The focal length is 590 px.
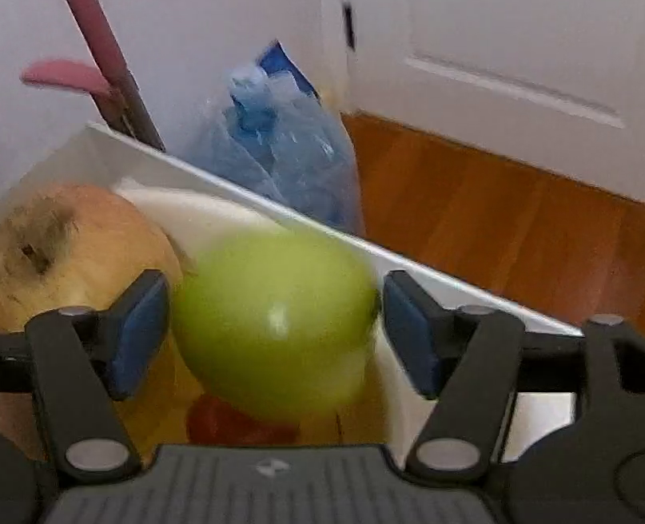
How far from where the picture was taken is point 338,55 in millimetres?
1295

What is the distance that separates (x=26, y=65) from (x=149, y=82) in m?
0.241

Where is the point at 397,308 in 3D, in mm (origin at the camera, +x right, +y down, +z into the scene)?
(16, 10, 127)

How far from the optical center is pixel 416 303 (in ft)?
0.386

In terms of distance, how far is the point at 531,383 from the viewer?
9.7 centimetres

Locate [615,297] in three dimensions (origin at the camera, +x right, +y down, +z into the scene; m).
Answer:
(0.568, 0.091, 1.064)

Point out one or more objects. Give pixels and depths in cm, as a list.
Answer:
- bag [287,144]: 80.5 cm
- green apple [275,322]: 12.2 cm

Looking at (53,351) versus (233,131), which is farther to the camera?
(233,131)

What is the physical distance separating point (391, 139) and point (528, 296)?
509 mm

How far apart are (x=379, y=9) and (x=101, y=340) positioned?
3.917 ft

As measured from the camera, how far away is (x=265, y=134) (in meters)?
0.808

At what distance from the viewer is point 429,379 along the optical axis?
10.6cm

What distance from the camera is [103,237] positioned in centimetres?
17.2

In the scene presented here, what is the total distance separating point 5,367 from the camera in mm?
88

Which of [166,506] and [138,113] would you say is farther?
[138,113]

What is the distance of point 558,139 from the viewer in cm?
116.4

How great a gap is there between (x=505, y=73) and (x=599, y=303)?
0.492 m

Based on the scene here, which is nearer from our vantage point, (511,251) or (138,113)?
(138,113)
